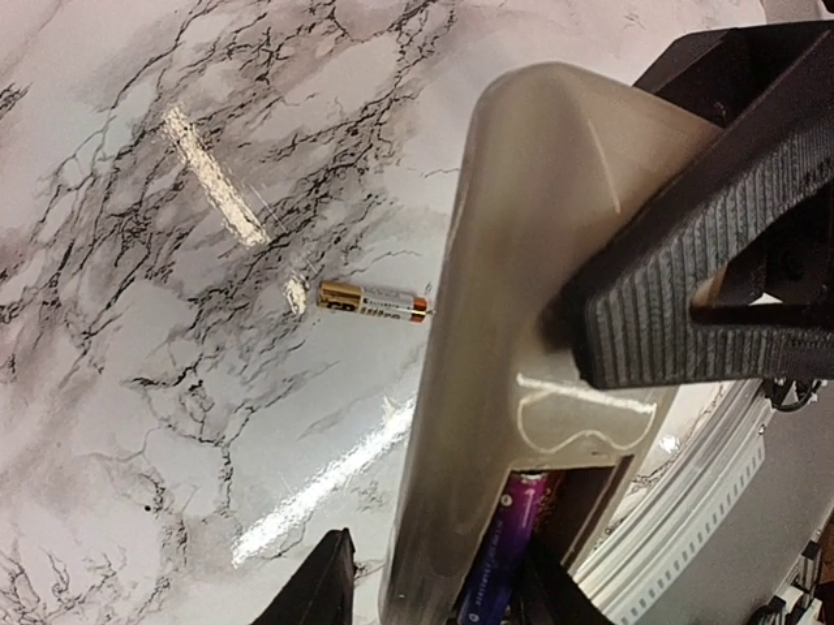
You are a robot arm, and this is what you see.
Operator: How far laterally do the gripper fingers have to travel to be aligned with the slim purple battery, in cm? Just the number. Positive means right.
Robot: +1.2
